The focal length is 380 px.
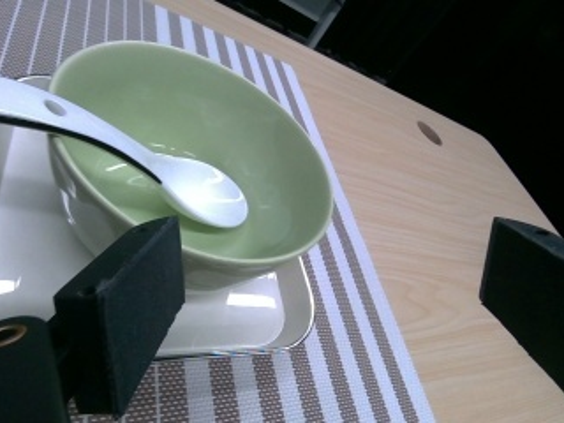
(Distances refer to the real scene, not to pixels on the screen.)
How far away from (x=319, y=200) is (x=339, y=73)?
1.190 ft

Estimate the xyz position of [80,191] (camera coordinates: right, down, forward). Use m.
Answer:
(-0.062, -0.006, 0.121)

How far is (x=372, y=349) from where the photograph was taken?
0.762 feet

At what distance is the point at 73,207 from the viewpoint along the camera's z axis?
0.14m

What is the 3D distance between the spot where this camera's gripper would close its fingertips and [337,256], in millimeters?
160

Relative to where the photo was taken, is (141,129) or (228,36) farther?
(228,36)

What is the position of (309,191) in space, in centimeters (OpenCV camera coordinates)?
(1.4, -1.0, 19.4)

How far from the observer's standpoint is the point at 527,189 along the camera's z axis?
1407 mm

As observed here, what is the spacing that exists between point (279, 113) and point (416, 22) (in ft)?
8.61

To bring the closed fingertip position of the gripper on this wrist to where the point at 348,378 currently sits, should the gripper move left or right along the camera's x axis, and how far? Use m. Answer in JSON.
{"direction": "right", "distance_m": 0.022}

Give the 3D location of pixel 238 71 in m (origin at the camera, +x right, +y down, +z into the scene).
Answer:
(-0.040, -0.130, 0.356)

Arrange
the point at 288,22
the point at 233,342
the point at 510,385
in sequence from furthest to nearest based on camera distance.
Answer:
the point at 288,22 → the point at 510,385 → the point at 233,342

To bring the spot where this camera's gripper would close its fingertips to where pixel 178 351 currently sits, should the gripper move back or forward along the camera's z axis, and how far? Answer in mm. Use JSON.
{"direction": "forward", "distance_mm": 53}

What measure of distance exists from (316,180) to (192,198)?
0.06m

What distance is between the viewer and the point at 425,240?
1.154 feet

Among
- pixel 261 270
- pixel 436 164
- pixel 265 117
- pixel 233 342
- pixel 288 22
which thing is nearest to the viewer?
pixel 261 270

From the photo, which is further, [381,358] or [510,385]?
[510,385]

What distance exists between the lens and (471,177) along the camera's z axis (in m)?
0.54

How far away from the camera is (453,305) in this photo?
1.018 feet

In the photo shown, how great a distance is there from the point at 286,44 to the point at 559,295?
0.45 m

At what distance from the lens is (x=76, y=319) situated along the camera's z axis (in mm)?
62

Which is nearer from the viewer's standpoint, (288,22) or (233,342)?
(233,342)

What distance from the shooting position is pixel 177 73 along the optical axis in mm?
192

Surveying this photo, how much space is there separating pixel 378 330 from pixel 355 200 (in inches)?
4.72

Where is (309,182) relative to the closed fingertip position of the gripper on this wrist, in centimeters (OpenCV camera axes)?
(-0.1, -2.2, 8.3)

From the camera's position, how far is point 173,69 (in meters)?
0.19

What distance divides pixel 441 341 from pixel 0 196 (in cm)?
27.9
